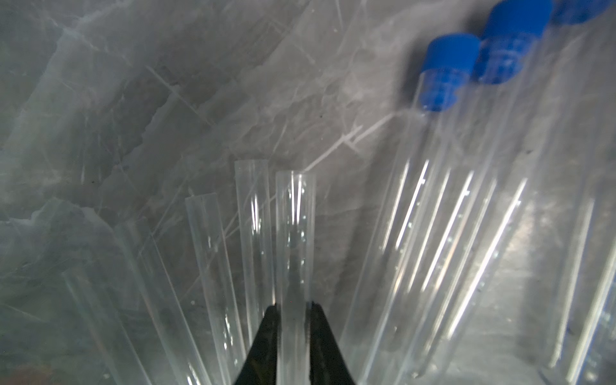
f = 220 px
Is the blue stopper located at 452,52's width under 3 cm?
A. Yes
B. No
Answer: A
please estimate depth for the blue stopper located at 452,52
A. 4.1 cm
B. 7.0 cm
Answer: B
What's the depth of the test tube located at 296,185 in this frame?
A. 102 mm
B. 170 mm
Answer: A
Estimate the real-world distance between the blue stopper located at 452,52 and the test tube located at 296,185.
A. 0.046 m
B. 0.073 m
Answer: B
